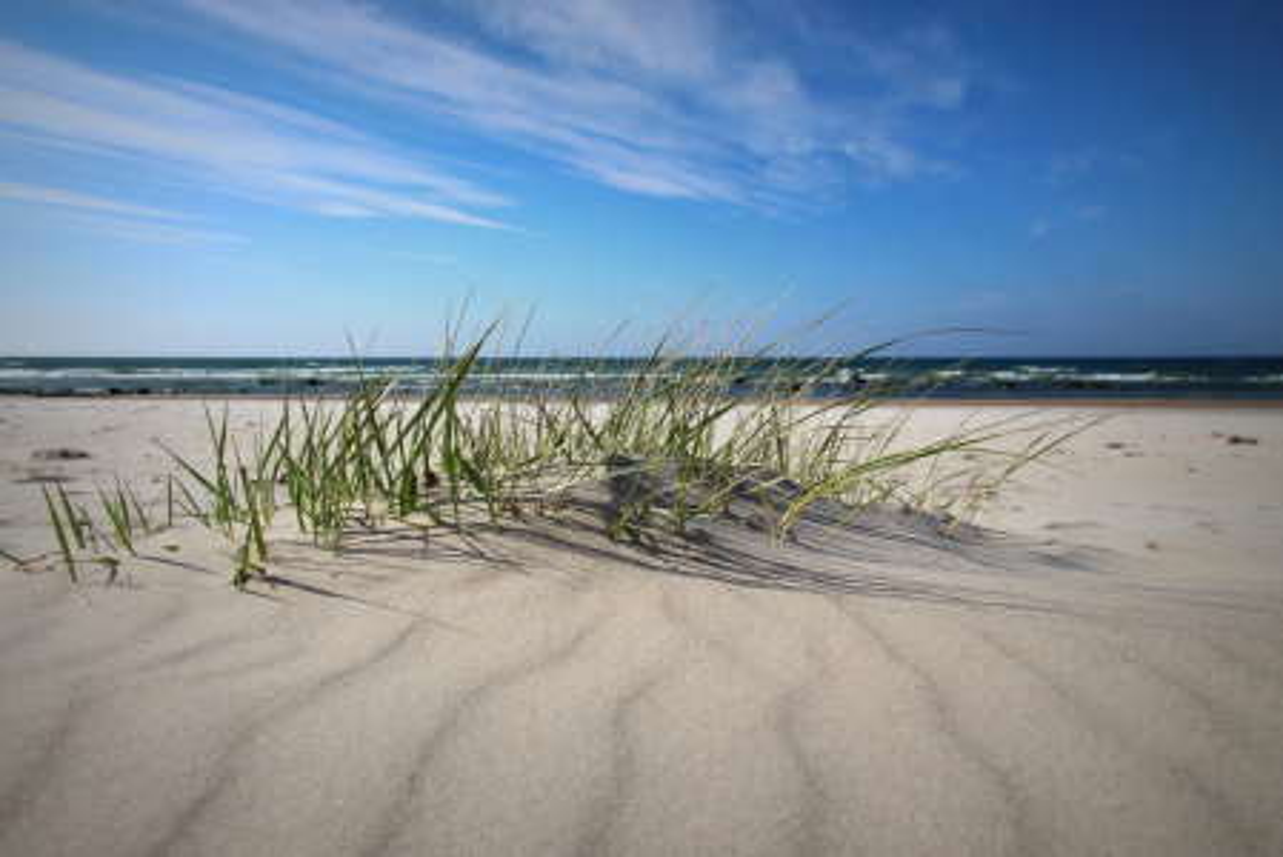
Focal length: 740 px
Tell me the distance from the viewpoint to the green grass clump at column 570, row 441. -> 117.7 cm
